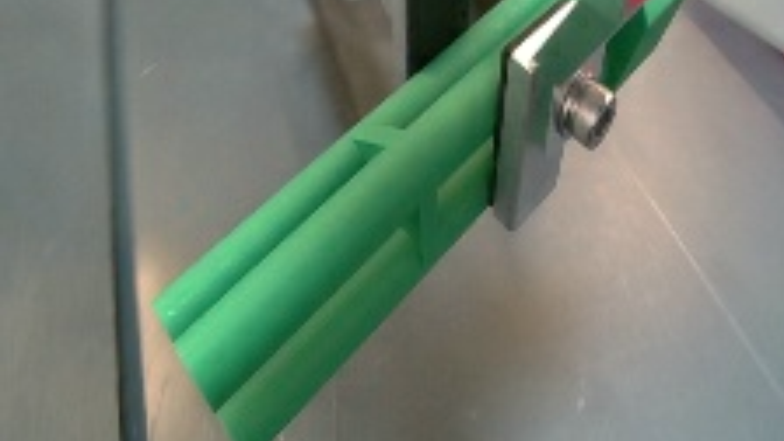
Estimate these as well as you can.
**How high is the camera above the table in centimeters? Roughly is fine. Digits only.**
20

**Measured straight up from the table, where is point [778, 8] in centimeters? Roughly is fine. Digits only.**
17

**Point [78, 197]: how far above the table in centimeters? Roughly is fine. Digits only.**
2

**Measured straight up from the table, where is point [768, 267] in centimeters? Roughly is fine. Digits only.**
0

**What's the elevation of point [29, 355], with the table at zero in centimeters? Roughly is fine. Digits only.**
3

